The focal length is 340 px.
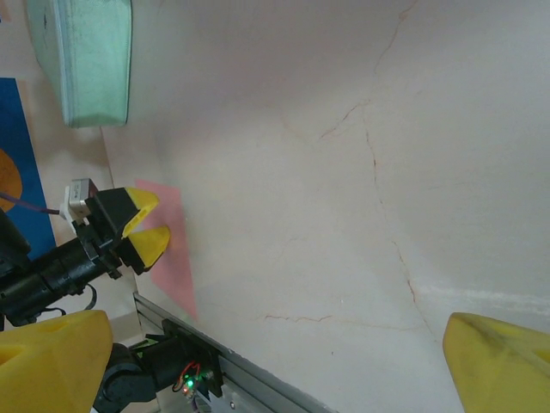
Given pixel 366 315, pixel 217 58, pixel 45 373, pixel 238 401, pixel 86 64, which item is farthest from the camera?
pixel 86 64

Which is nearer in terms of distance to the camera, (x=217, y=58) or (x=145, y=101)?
(x=217, y=58)

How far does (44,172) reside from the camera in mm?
689

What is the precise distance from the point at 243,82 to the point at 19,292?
33.7 cm

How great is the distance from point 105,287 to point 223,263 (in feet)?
1.634

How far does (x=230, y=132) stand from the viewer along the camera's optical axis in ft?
1.028

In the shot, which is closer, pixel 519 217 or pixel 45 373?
pixel 45 373

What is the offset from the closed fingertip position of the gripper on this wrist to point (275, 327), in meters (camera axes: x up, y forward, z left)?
(-0.081, 0.226, -0.001)

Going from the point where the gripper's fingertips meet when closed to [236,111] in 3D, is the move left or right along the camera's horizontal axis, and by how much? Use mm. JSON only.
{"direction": "left", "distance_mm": 34}

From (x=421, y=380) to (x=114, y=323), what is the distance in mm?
730

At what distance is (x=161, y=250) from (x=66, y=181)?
0.373 metres

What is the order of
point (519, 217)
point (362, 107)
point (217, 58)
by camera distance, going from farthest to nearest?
point (217, 58)
point (362, 107)
point (519, 217)

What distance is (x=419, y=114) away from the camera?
6.68 inches

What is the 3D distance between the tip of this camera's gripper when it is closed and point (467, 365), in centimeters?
4.9

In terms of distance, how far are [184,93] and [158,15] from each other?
0.337ft

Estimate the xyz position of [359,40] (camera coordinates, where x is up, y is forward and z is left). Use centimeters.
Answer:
(9.3, 18.8, -4.8)

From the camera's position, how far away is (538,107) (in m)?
0.131

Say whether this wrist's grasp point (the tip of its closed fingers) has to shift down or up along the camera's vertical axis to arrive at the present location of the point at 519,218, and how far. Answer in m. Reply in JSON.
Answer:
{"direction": "up", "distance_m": 0.029}

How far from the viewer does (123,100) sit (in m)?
0.523

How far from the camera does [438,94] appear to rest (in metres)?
0.160

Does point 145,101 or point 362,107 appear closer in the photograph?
point 362,107

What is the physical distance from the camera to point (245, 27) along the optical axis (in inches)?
10.46

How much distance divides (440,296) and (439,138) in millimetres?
84

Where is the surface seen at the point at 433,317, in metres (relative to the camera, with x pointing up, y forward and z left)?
(-0.062, 0.186, -0.089)

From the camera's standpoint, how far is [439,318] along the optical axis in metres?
0.183

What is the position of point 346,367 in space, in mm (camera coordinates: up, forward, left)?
(-121, 251, -55)

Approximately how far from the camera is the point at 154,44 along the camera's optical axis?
1.356 feet
